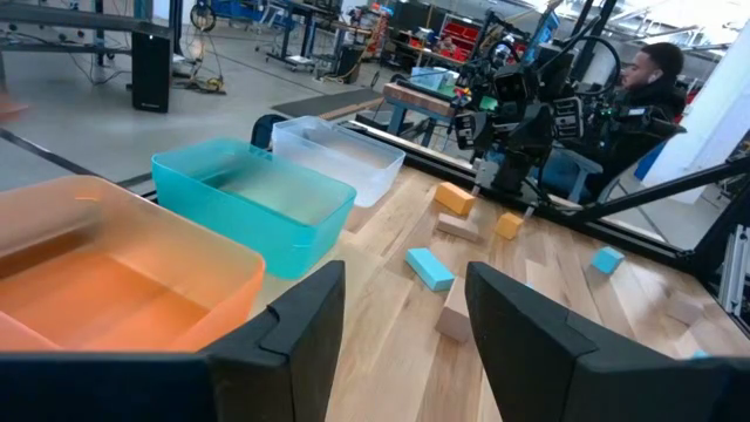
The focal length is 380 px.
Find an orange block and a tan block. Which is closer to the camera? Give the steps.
Orange block: at (451, 195), depth ~ 63.3 cm
Tan block: at (451, 224), depth ~ 55.9 cm
Compare the depths: 55.9 < 63.3
Closer to the camera: tan block
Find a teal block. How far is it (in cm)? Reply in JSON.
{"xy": [430, 270], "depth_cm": 42.8}
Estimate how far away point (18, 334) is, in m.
0.180
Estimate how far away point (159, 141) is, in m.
2.663
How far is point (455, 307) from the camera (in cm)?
35.2
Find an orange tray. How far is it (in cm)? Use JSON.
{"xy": [123, 280], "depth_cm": 30.8}
